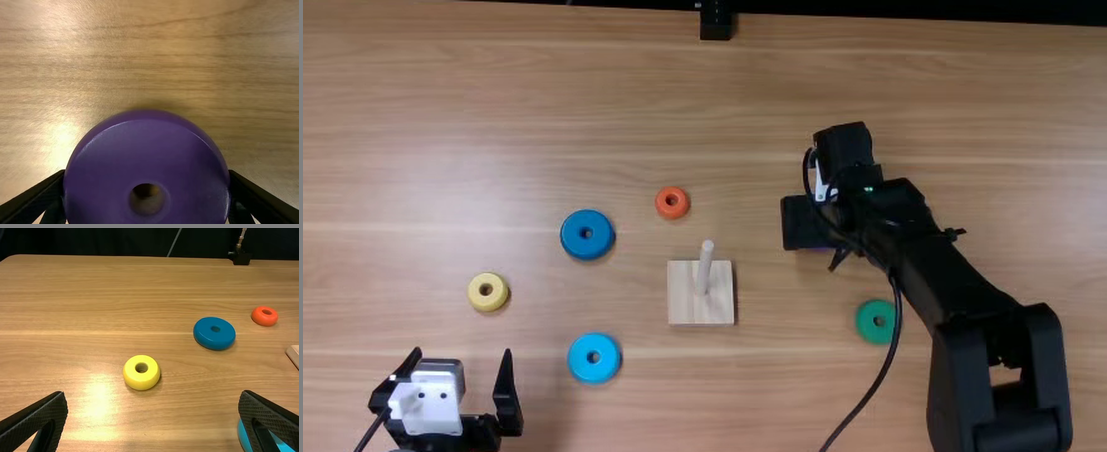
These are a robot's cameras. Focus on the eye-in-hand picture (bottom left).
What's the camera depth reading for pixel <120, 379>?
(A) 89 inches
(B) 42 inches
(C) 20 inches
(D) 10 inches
D
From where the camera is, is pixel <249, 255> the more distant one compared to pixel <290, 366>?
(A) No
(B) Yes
B
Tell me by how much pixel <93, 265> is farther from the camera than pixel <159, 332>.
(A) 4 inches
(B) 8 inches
B
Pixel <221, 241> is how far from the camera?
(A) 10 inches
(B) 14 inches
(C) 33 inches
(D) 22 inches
D
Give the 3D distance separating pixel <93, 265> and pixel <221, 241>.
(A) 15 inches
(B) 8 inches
A
